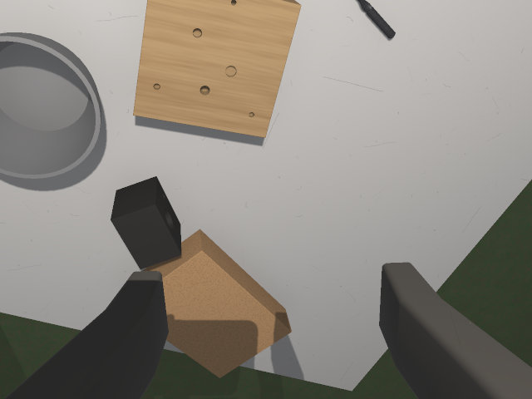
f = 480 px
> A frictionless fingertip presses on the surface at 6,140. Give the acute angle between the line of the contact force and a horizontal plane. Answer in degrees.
15
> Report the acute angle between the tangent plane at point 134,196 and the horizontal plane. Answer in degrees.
90
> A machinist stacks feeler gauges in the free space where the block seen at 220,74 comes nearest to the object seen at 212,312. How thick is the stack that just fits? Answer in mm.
132
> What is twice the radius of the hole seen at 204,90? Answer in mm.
9
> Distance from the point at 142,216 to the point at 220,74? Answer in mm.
149
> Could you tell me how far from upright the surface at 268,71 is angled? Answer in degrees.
90
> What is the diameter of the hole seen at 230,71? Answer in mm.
10
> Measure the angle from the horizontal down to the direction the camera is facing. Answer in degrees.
57
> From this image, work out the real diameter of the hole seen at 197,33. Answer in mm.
8
